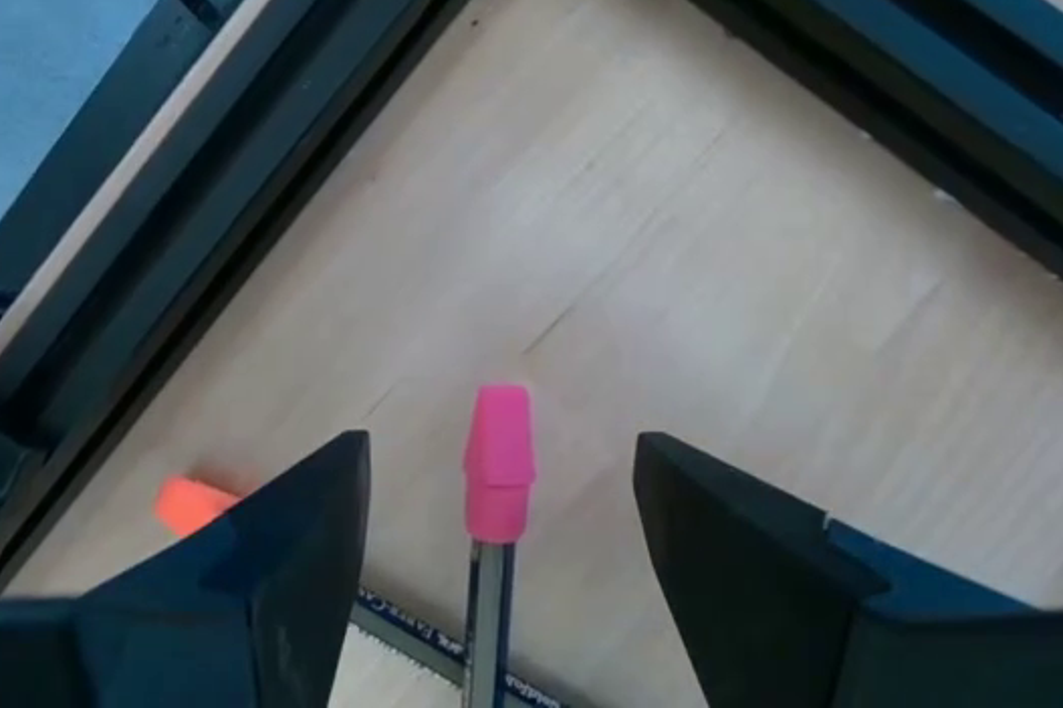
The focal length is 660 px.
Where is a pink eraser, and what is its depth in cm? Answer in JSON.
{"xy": [497, 462], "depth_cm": 10.8}
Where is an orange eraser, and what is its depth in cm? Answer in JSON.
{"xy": [192, 503], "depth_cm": 12.8}
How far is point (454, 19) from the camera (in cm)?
12.6
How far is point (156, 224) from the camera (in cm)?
11.6
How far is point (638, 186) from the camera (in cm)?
12.2
